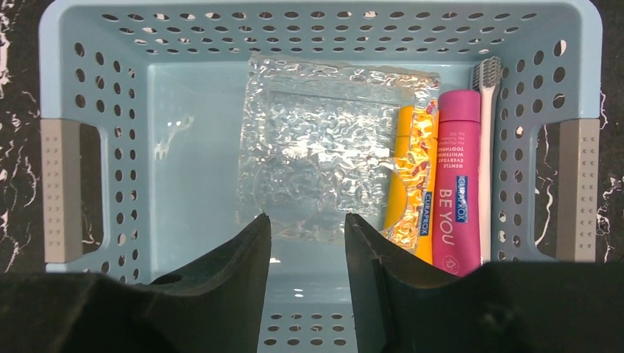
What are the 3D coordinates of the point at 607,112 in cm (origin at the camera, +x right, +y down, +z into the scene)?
(23.2, -5.3, 24.8)

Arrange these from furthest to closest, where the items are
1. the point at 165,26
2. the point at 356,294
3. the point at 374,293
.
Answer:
1. the point at 165,26
2. the point at 356,294
3. the point at 374,293

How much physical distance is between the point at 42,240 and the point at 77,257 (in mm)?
114

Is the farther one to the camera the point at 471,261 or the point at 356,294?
the point at 471,261

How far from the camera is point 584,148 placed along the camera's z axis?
0.167 metres

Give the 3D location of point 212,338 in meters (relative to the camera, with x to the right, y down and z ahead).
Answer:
(-0.019, 0.030, 0.060)

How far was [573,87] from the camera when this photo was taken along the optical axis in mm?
169

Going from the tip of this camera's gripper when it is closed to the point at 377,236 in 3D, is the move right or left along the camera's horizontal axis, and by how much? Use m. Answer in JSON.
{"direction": "right", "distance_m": 0.024}

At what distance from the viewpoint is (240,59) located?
0.796 feet

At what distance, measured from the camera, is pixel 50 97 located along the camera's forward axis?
16.9cm

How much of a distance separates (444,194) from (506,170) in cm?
4.7

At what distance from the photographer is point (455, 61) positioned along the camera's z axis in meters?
0.242

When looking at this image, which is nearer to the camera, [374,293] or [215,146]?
[374,293]

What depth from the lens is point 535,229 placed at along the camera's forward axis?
0.198 metres

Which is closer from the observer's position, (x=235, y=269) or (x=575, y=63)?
(x=235, y=269)

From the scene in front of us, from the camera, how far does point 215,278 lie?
7.6 cm

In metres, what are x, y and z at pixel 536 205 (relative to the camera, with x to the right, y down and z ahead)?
(0.140, 0.016, 0.197)

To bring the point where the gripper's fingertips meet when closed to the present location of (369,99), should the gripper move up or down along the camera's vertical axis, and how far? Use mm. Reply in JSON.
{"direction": "up", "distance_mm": 80}

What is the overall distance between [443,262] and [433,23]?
0.162 meters

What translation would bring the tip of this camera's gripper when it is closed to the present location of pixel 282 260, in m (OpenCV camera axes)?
(-0.022, 0.045, 0.105)

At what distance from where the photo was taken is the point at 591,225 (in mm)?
168

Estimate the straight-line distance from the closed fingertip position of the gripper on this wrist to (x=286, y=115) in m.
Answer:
0.117

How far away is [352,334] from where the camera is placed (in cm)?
21.4

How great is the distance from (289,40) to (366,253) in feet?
0.548

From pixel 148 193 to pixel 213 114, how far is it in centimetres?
8.1

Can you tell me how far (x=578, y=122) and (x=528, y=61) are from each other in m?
0.057

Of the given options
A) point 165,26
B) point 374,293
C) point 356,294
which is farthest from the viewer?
point 165,26
